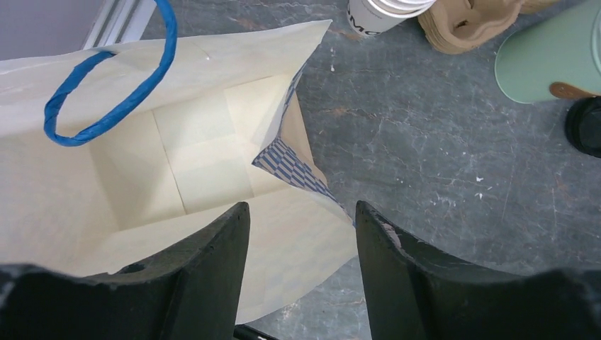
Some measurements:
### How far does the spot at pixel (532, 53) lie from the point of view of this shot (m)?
0.369 metres.

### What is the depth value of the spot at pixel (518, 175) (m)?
0.454 metres.

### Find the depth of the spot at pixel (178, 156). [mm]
405 millimetres.

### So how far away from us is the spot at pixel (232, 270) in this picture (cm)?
11.3 centimetres.

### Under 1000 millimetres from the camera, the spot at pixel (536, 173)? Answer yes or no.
Yes.

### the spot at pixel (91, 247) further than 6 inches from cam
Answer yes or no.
Yes.

